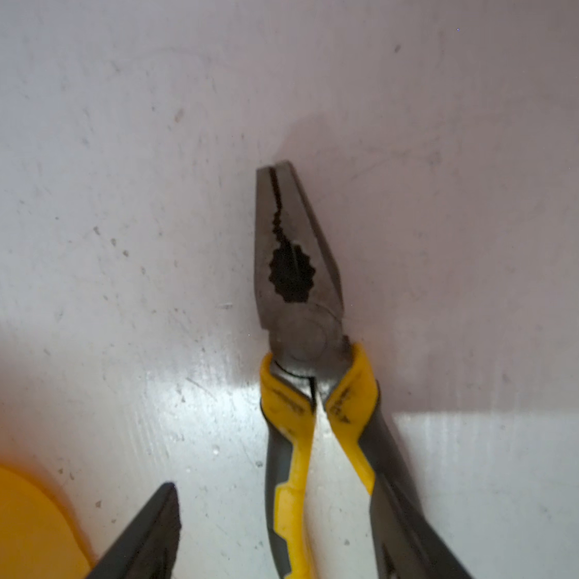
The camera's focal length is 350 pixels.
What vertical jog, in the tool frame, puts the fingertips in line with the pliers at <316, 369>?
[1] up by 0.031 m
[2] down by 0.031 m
[1] up by 0.031 m
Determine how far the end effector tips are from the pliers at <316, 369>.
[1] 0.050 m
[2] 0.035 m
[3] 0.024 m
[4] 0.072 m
[2] 0.035 m
